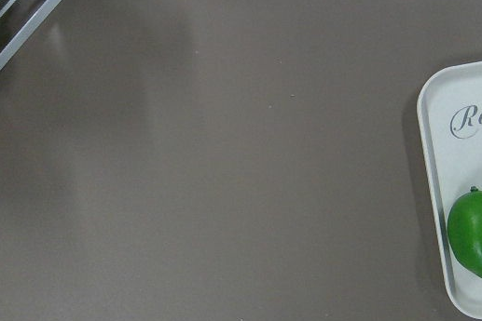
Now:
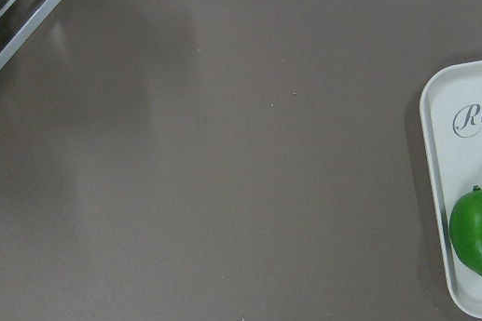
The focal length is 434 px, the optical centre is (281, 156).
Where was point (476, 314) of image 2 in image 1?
[475, 314]
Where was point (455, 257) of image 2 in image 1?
[453, 258]
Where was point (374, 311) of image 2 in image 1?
[372, 312]
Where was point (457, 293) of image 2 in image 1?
[455, 294]
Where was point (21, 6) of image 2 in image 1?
[20, 8]
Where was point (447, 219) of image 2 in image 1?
[445, 220]
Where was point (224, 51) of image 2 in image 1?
[222, 53]
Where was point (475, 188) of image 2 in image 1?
[473, 189]
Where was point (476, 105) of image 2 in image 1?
[474, 106]
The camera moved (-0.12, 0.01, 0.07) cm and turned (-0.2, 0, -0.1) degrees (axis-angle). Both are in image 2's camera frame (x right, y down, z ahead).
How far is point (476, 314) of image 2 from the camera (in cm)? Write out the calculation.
Match in image 1: (475, 314)
Lens distortion: small
Corrected for the turn = (475, 314) rotated by (0.2, 0, 0.1) degrees = (474, 313)
Shift in x = 474 - 476 = -2 px, too small to triangulate
Depth ≈ 37.7 cm
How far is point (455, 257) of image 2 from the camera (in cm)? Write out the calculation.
Match in image 1: (453, 258)
Lens distortion: small
Corrected for the turn = (453, 258) rotated by (0.2, 0, 0.1) degrees = (453, 257)
Shift in x = 453 - 455 = -2 px, too small to triangulate
Depth ≈ 38.1 cm
